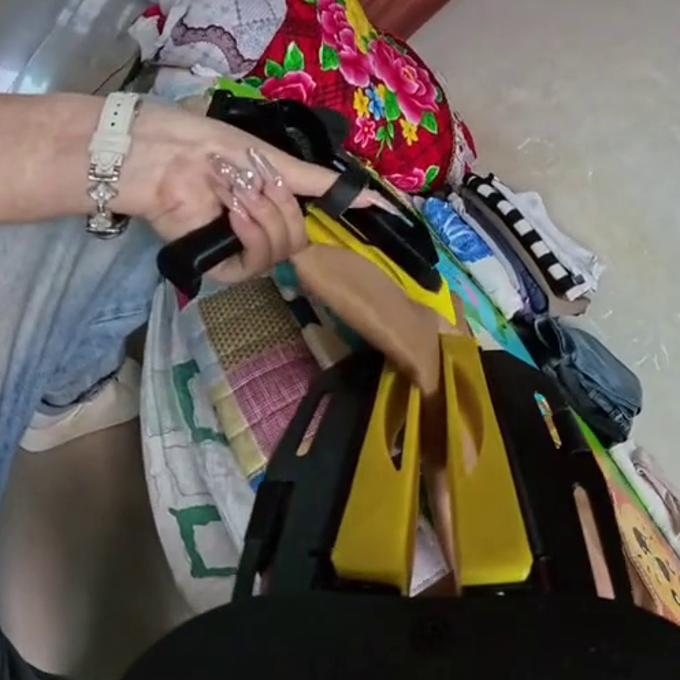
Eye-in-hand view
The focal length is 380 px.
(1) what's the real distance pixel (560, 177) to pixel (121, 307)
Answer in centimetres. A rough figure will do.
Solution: 160cm.
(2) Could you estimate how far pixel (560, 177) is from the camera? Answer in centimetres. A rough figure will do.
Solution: 134cm.
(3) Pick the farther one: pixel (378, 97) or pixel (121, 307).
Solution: Pixel (378, 97).
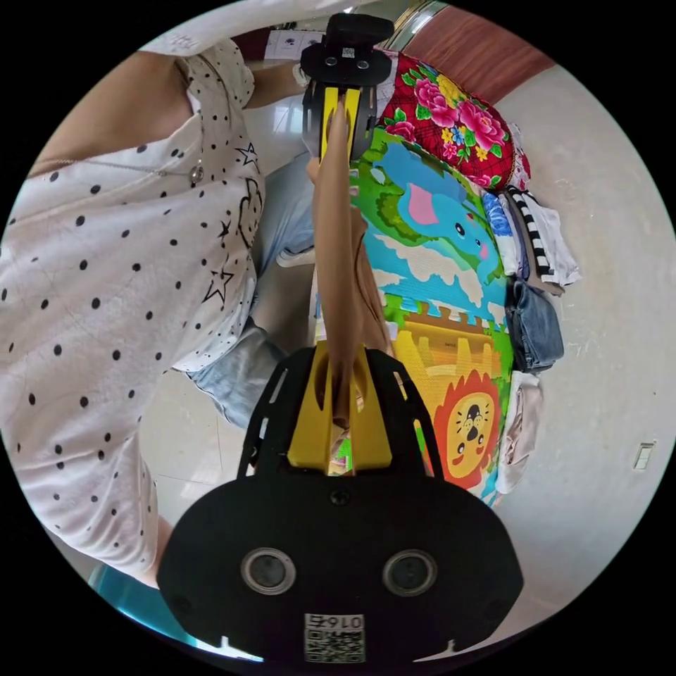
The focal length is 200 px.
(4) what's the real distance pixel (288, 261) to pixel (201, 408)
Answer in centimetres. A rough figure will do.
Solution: 118cm.
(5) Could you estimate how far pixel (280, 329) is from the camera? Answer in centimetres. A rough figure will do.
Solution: 121cm.
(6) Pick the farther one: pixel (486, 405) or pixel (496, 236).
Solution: Pixel (496, 236).
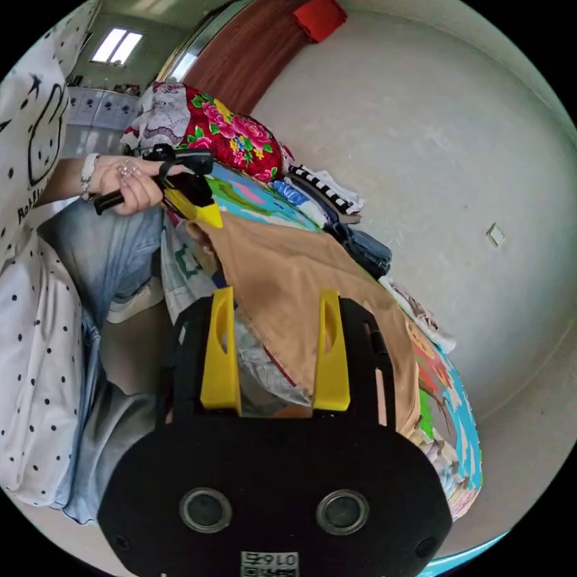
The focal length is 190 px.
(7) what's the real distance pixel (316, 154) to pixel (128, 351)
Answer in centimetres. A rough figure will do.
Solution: 203cm.
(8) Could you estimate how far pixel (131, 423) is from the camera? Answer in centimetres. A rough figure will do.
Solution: 20cm.
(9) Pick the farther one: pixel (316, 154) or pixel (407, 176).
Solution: Pixel (316, 154).
